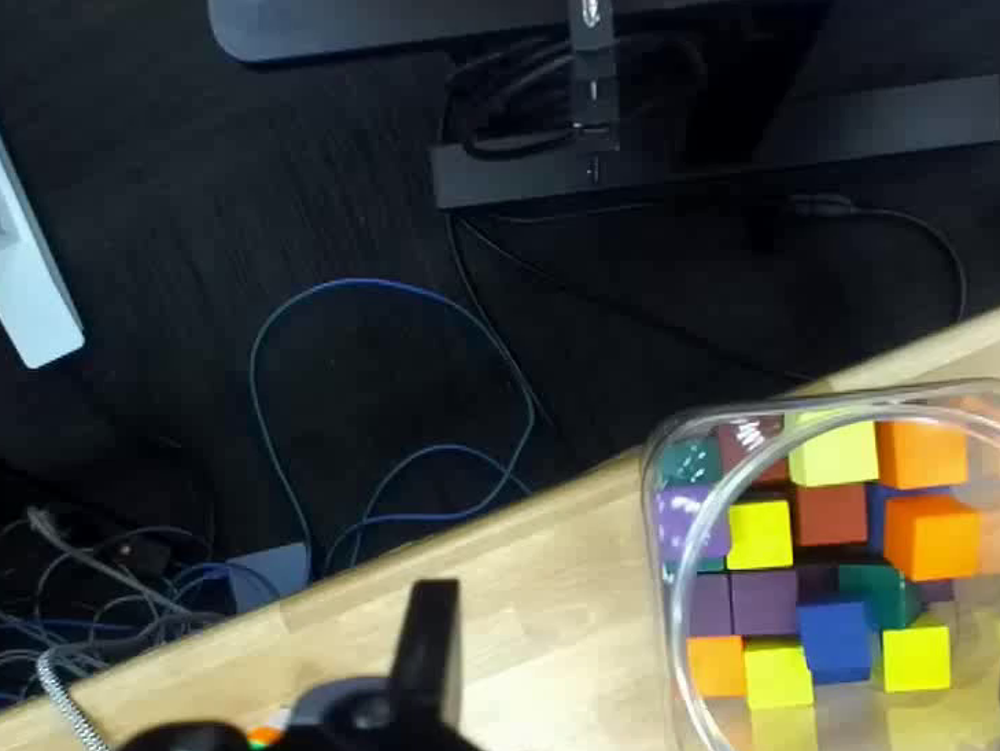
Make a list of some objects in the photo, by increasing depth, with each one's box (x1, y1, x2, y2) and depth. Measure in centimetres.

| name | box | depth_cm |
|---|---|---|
| green cube | [660, 435, 723, 485] | 32.6 |
| purple cube | [656, 486, 731, 564] | 33.4 |
| yellow cube | [789, 411, 879, 486] | 36.0 |
| orange cube | [875, 421, 968, 490] | 36.4 |
| orange cube | [885, 494, 981, 582] | 37.0 |
| blue cube | [798, 600, 879, 685] | 38.1 |
| red cube | [793, 483, 868, 546] | 38.2 |
| yellow cube | [726, 501, 793, 570] | 38.9 |
| green cube | [837, 564, 923, 630] | 39.0 |
| purple cube | [728, 570, 798, 636] | 39.2 |
| yellow cube | [881, 616, 951, 693] | 39.5 |
| purple cube | [689, 574, 735, 637] | 39.6 |
| yellow cube | [745, 640, 813, 710] | 39.8 |
| orange cube | [689, 636, 748, 697] | 40.4 |

